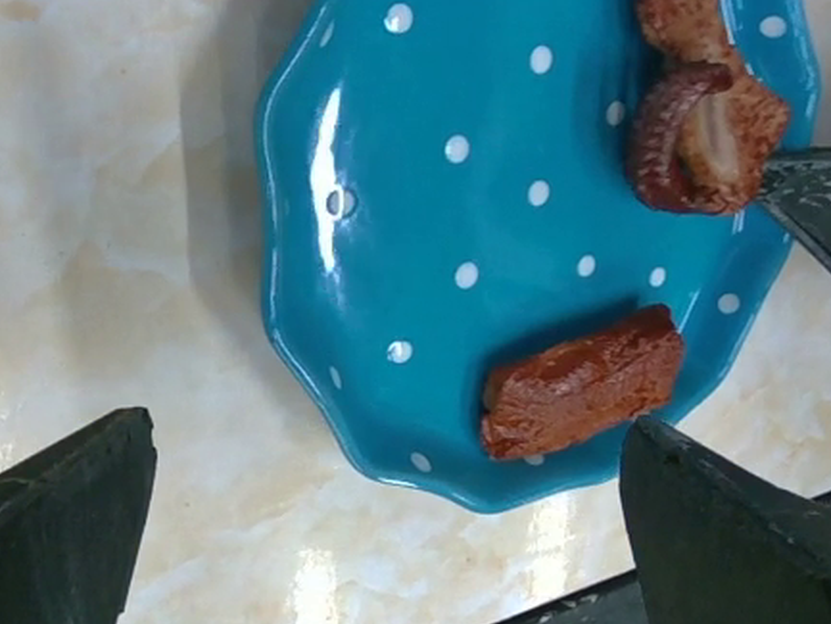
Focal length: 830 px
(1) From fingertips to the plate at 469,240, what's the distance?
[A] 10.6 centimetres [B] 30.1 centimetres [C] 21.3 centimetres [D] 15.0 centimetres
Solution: A
